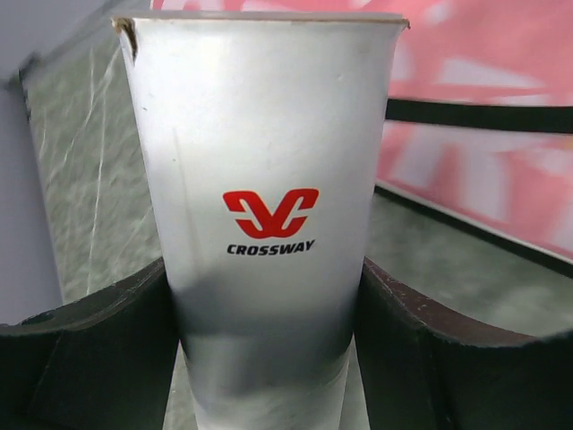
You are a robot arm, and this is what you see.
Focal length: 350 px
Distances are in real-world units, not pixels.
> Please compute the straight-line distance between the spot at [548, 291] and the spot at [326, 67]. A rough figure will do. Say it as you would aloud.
twenty-eight centimetres
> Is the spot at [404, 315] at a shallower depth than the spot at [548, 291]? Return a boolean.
true
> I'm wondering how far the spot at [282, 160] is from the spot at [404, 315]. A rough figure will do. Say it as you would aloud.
five centimetres
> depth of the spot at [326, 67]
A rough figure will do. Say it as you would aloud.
seven centimetres
